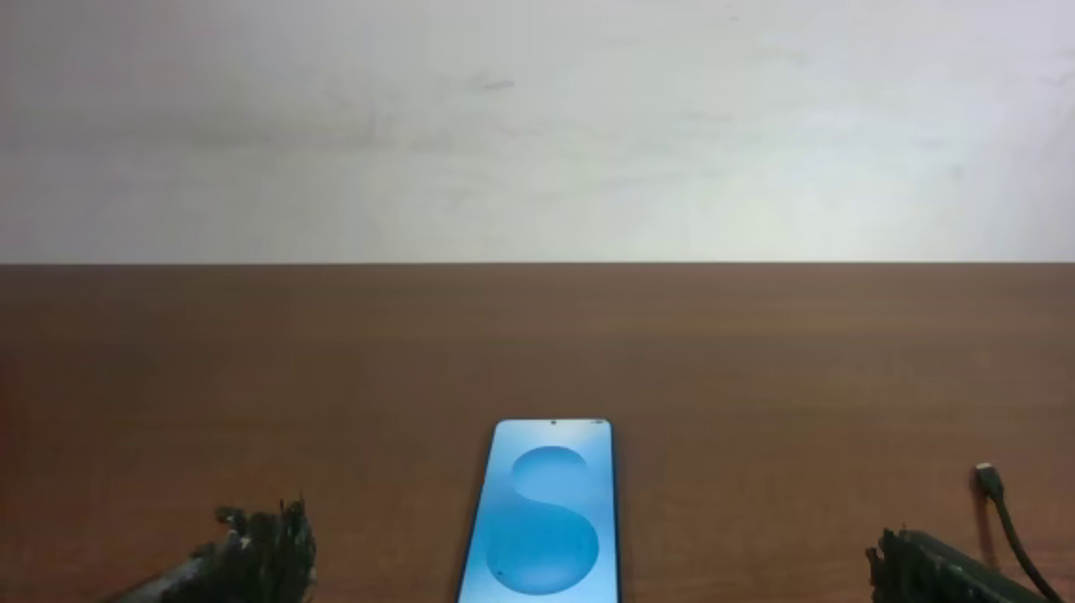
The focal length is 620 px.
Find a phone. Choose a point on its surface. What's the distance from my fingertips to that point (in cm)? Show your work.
Where the fingertips would meet: at (600, 558), depth ≈ 9.5 cm
Phone: at (540, 594), depth ≈ 27.8 cm
Ahead = object depth − fingertip depth = 27.8 − 9.5 = 18.3 cm
Right of the fingertips ≈ -2.9 cm
Down from the fingertips ≈ 8.1 cm
Straight-line distance = √(ahead² + right² + down²) = √(18.3² + (-2.9)² + 8.1²) = 20.2 cm
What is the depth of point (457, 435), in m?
0.387
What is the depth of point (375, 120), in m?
0.556
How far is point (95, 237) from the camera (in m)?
0.593
